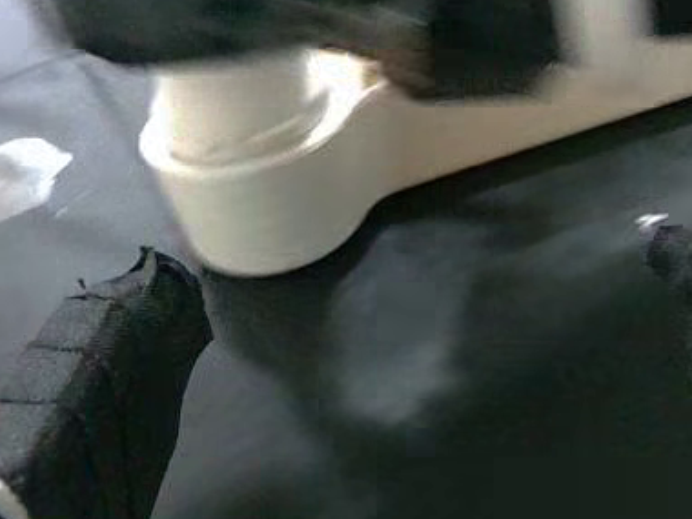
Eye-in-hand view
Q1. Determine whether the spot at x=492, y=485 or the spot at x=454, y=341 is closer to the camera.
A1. spot at x=492, y=485

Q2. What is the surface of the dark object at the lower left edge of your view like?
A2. It has a rough, fabric-like texture with dark lines running across it.

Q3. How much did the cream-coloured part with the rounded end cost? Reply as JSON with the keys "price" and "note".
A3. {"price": null, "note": "The photo doesn't show what it cost, so I can't tell."}

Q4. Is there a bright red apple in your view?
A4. No, there isn't one.

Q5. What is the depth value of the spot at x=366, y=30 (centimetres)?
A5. 12.0

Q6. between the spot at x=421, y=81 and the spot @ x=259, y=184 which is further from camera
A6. spot @ x=259, y=184

